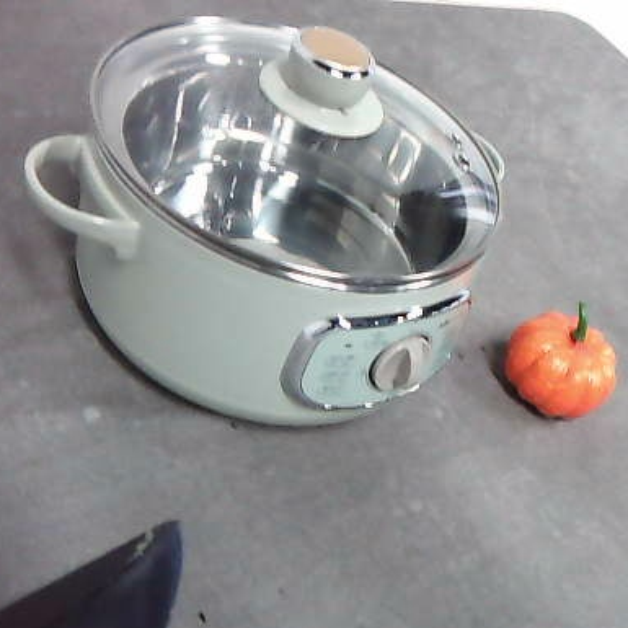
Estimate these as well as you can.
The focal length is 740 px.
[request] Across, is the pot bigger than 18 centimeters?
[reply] Yes
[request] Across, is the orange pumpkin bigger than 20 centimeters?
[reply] No
